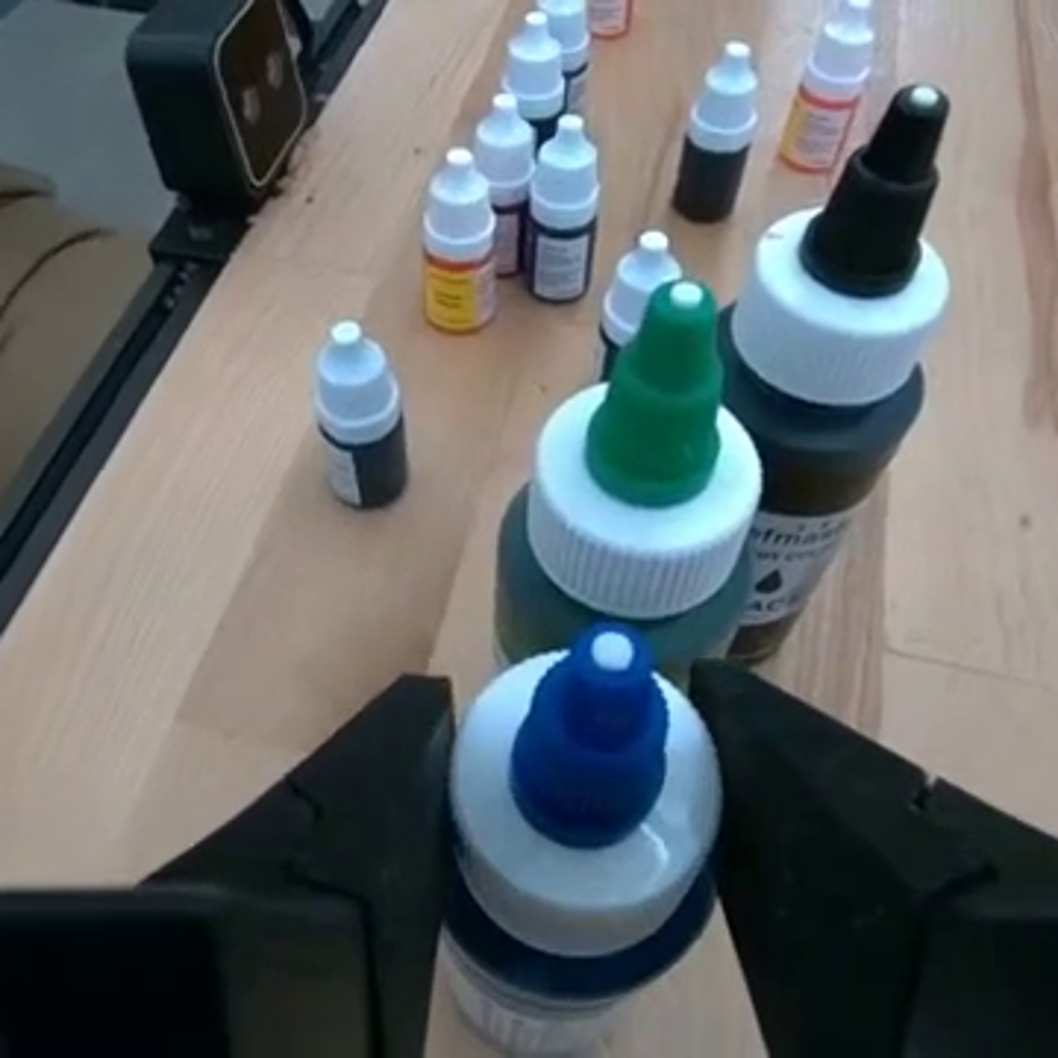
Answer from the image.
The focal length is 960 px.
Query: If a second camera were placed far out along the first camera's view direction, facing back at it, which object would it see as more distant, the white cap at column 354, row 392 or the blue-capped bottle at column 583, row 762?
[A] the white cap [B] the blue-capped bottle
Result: B
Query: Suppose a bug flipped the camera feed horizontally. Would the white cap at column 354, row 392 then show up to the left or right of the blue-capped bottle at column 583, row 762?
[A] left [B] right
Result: B
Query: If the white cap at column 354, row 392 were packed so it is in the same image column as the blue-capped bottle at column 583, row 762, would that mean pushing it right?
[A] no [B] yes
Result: B
